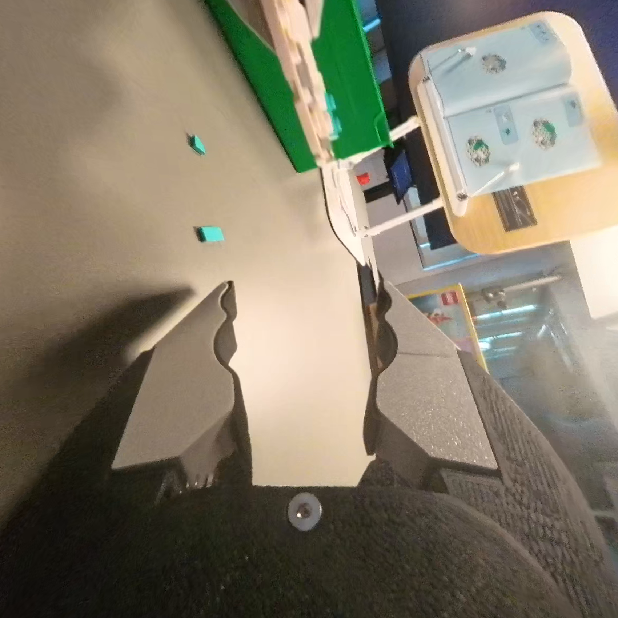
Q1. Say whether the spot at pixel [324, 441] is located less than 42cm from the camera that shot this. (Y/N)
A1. Y

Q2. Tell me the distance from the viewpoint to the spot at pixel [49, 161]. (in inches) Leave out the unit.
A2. 4

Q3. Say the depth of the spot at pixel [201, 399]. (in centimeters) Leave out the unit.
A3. 8

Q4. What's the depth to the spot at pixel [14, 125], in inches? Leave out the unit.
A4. 4

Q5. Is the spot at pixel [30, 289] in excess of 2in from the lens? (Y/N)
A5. Y

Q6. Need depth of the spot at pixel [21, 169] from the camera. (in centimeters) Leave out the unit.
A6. 9

